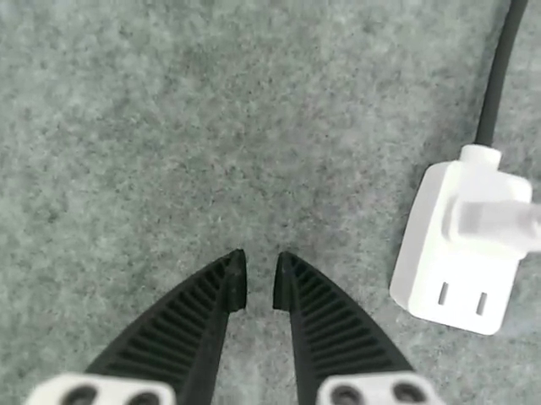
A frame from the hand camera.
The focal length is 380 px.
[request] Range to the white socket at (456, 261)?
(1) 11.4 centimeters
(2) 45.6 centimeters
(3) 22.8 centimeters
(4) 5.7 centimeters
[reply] 1
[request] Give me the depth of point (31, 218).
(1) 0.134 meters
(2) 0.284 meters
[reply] 1
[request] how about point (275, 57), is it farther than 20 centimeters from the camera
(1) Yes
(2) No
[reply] 2
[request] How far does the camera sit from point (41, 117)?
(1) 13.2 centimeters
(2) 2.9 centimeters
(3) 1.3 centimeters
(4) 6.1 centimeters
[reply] 1
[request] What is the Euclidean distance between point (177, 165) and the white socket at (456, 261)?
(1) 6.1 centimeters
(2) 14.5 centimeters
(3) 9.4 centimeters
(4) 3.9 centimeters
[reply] 3
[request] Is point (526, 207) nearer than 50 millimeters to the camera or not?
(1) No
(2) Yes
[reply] 1
